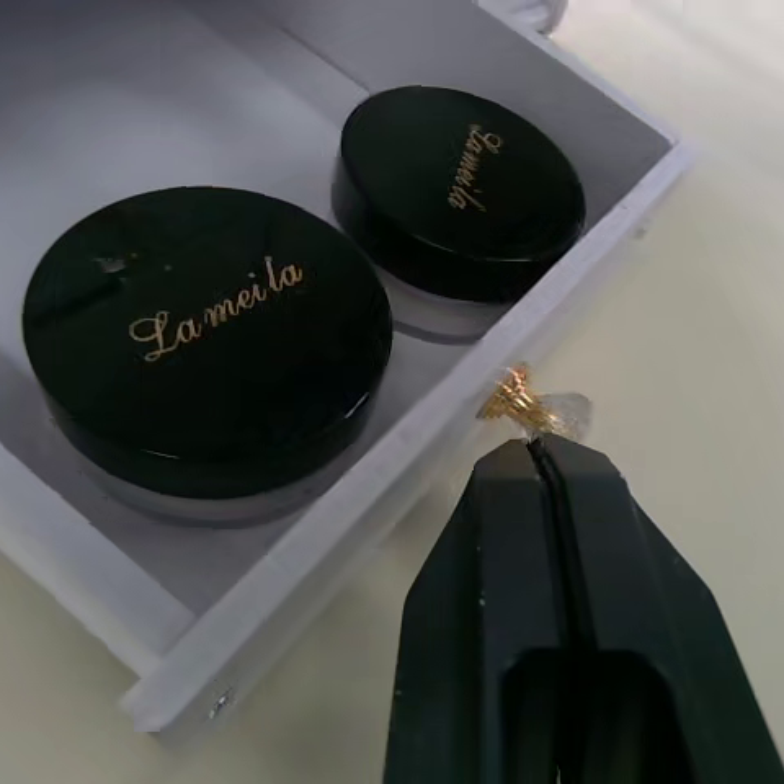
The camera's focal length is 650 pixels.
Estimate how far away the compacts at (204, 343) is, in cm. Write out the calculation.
Actual size ≈ 5.3 cm
Edges: (25, 343), (391, 343)
Apparent size = 391 - 25 = 366 px
Depth = focal length × actual size / apparent size = 650 × 5.3 / 366 = 9.4 cm
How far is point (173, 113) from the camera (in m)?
0.155
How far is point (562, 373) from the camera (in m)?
0.161
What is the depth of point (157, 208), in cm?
10.2
